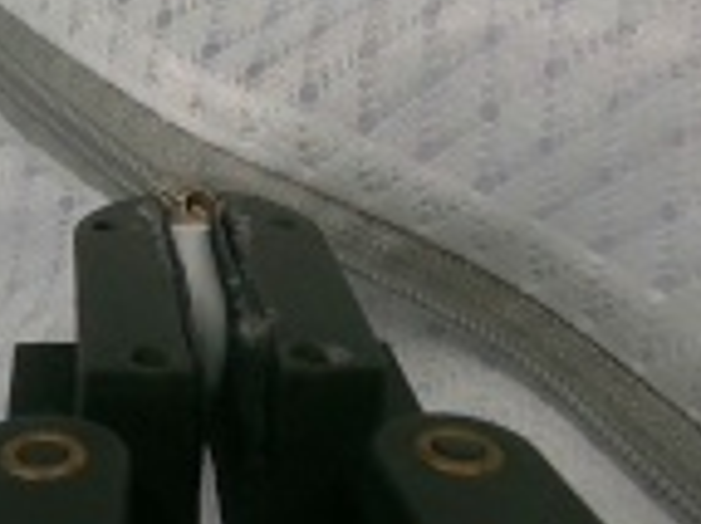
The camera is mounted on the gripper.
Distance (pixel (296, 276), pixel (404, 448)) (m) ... 0.019
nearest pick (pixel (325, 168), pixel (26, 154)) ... pixel (325, 168)
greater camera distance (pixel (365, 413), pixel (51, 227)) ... pixel (51, 227)
